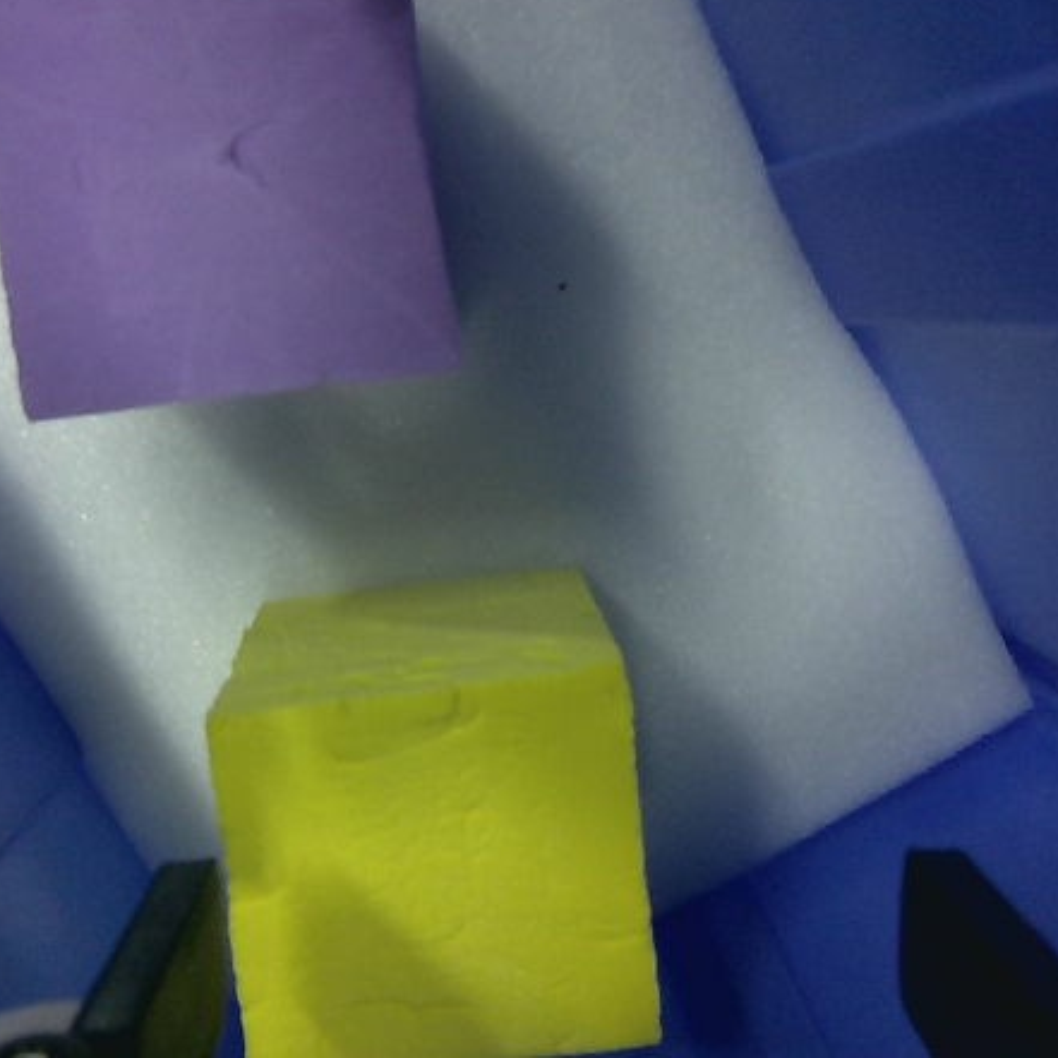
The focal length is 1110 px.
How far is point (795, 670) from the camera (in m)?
0.216
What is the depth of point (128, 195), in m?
0.140
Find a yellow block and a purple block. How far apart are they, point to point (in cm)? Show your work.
Yellow block: pixel (433, 819), depth ≈ 15.6 cm
Purple block: pixel (195, 159), depth ≈ 13.9 cm
Gap across the image ≈ 9.3 cm
Depth gap = 15.6 − 13.9 = 1.7 cm
Distance = √(gap across the image² + depth gap²) = √(9.3² + 1.7²) = 9.5 cm
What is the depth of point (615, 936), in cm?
15.9
